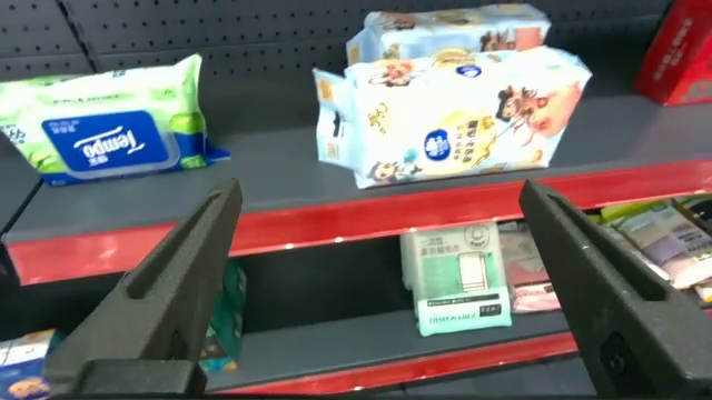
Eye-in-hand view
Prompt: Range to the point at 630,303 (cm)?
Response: about 7.7 centimeters

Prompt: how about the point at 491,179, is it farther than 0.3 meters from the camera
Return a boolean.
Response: true

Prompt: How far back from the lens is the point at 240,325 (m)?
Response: about 0.648 meters

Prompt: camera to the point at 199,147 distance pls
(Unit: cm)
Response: about 37.3 centimeters

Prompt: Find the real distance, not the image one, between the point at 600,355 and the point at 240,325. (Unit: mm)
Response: about 645 millimeters

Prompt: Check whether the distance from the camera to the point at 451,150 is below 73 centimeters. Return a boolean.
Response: true

